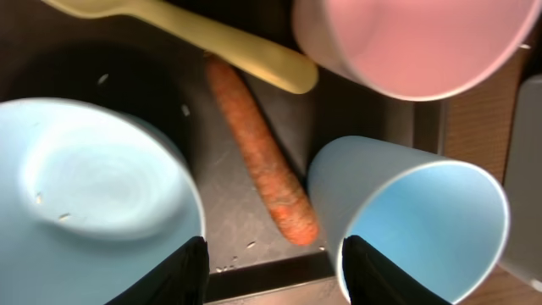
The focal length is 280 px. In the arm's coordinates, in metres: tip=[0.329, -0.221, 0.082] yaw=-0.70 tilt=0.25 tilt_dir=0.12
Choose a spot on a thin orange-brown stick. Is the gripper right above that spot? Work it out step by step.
Thin orange-brown stick: at (279, 187)
Spot straight below the gripper: (251, 179)
Offset right in the image ~ 0.016 m
Offset up in the image ~ -0.005 m
Image right, in the arm's axes = (cos(yaw), sin(yaw)) = (cos(-0.70), sin(-0.70)) = (0.765, -0.644)
Image up, in the arm's axes = (-sin(yaw), cos(yaw)) = (0.644, 0.765)
Move = offset right * image right + offset up * image up = 0.016 * (0.765, -0.644) + (-0.005) * (0.644, 0.765) = (0.009, -0.014) m
Target = tip + move = (0.329, -0.221) + (0.009, -0.014) = (0.338, -0.235) m
Distance to move = sqrt(0.009**2 + (-0.014)**2) = 0.017 m
Lined up (within 0.02 m)? 0.017 < 0.02, so yes
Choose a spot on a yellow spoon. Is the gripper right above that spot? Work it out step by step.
Yellow spoon: at (273, 63)
Spot straight below the gripper: (251, 179)
Offset right in the image ~ 0.014 m
Offset up in the image ~ 0.064 m
Image right, in the arm's axes = (cos(yaw), sin(yaw)) = (cos(-0.70), sin(-0.70)) = (0.765, -0.644)
Image up, in the arm's axes = (-sin(yaw), cos(yaw)) = (0.644, 0.765)
Move = offset right * image right + offset up * image up = 0.014 * (0.765, -0.644) + 0.064 * (0.644, 0.765) = (0.052, 0.040) m
Target = tip + move = (0.329, -0.221) + (0.052, 0.040) = (0.381, -0.181) m
Distance to move = sqrt(0.052**2 + 0.040**2) = 0.066 m
Lined up (within 0.02 m)? 0.066 >= 0.02, so no
